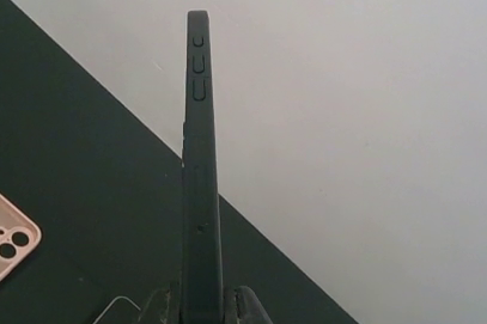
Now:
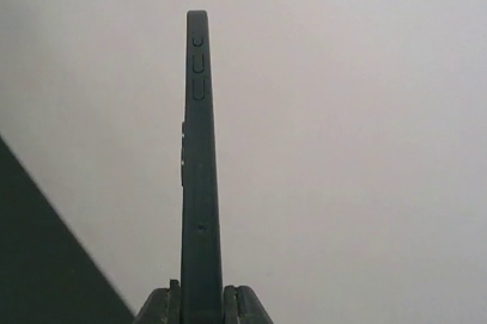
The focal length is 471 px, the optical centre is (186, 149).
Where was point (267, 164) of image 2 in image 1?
[348, 29]
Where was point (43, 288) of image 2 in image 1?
[142, 193]
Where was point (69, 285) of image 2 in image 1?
[166, 187]
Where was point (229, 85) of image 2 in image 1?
out of view
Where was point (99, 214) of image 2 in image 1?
[182, 116]
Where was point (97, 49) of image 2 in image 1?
out of view
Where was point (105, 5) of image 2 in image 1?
out of view
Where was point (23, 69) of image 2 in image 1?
out of view
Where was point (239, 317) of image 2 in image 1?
on the gripper
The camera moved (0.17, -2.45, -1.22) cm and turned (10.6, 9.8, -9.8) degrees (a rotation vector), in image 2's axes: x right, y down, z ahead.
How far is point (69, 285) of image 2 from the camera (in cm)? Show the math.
In image 1: (166, 187)
Lens distortion: small
Without the rotation = (166, 187) rotated by (-10.6, -9.8, 9.8) degrees = (68, 267)
Disparity in y = 267 - 285 = -18 px
Pixels from centre = 267 - 149 = 118 px
Depth = (focal length · move down - pixels from centre · move ahead) / disparity = (471 · (-2.45) - 118 · (-1.22)) / (-18) = (-1153.95 - (-143.96)) / (-18) = -1009.99 / (-18) = 56.1 cm
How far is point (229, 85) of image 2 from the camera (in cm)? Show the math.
In image 1: out of view, so can't triangulate
Depth ≈ 50.6 cm
